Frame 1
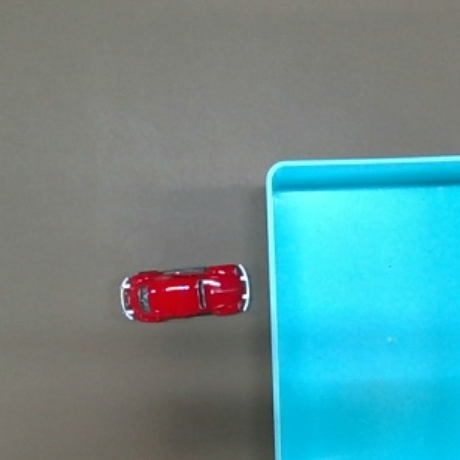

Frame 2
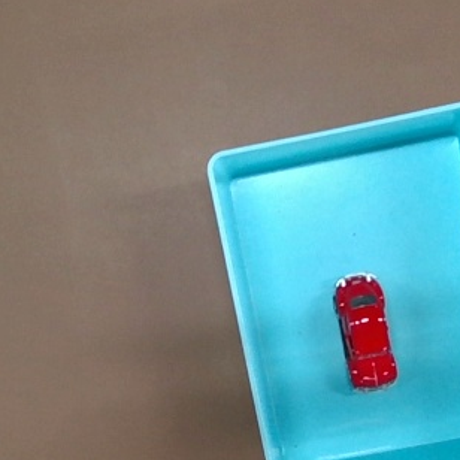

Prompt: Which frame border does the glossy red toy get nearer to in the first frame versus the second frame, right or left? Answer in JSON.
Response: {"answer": "left"}

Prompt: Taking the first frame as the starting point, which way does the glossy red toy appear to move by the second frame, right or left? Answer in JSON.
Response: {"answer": "right"}

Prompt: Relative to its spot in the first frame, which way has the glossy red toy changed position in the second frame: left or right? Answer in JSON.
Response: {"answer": "right"}

